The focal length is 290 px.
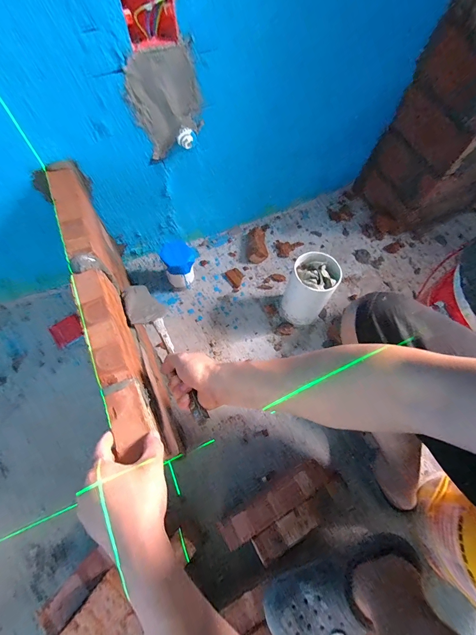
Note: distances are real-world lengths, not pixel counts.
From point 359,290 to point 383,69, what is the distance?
57.9 centimetres

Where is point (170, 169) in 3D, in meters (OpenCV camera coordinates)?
(-0.156, -0.341, 0.667)

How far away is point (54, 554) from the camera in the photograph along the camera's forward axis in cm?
59.1

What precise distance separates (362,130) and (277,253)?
44.6cm

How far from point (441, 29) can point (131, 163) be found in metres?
0.736

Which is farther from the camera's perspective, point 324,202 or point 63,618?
point 324,202

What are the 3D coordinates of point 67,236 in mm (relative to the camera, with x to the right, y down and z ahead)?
(-289, -138, 490)

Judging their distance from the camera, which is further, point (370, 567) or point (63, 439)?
point (63, 439)

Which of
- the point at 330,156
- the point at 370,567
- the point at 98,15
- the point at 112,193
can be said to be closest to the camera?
the point at 98,15

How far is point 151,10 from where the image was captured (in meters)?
0.423

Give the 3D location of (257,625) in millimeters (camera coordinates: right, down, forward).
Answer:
(33, 515, 483)

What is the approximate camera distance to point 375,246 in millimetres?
945

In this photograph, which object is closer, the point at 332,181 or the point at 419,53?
the point at 419,53

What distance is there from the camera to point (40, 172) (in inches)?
21.37

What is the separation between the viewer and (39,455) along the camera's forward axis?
653mm

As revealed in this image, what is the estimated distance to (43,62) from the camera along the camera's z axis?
432mm

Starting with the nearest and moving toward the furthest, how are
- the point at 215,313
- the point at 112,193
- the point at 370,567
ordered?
the point at 370,567
the point at 112,193
the point at 215,313

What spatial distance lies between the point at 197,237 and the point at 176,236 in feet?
0.250

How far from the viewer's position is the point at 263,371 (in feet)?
1.202

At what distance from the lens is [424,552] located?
22.83 inches

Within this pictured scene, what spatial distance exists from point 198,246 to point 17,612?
35.79 inches

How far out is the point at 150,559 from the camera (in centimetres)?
26.2

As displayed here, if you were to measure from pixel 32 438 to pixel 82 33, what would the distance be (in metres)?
0.770
